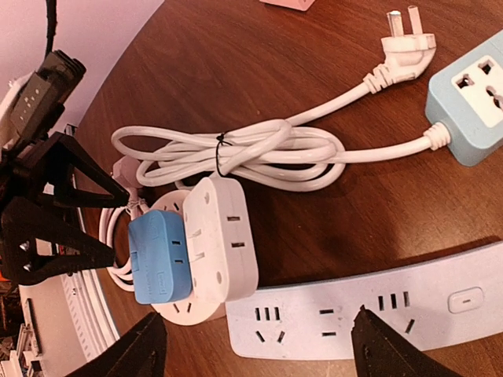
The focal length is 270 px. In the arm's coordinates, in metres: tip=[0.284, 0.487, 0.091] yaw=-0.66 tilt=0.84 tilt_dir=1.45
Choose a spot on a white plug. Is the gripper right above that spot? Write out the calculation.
White plug: at (221, 239)
Spot straight below the gripper: (303, 308)
Gap right in the picture ≈ -0.024 m
Gap up in the picture ≈ 0.037 m
Picture right, in the arm's axes = (cos(yaw), sin(yaw)) = (cos(-0.66), sin(-0.66)) = (0.790, -0.613)
Picture up, in the arm's axes = (-sin(yaw), cos(yaw)) = (0.613, 0.790)
Move = gap right * picture right + gap up * picture up = -0.024 * (0.790, -0.613) + 0.037 * (0.613, 0.790) = (0.004, 0.044) m
Target = tip + move = (0.284, 0.487) + (0.004, 0.044) = (0.288, 0.531) m
Distance to move = sqrt(0.004^2 + 0.044^2) = 0.044 m
Lined up (within 0.02 m)? 0.044 >= 0.02, so no
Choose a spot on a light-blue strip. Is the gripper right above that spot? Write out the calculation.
Light-blue strip: at (470, 118)
Spot straight below the gripper: (303, 308)
Gap right in the picture ≈ 0.101 m
Gap up in the picture ≈ 0.087 m
Picture right, in the arm's axes = (cos(yaw), sin(yaw)) = (cos(-0.66), sin(-0.66)) = (0.790, -0.613)
Picture up, in the arm's axes = (-sin(yaw), cos(yaw)) = (0.613, 0.790)
Move = gap right * picture right + gap up * picture up = 0.101 * (0.790, -0.613) + 0.087 * (0.613, 0.790) = (0.133, 0.007) m
Target = tip + move = (0.284, 0.487) + (0.133, 0.007) = (0.417, 0.494) m
Distance to move = sqrt(0.133^2 + 0.007^2) = 0.133 m
Lined up (within 0.02 m)? 0.133 >= 0.02, so no
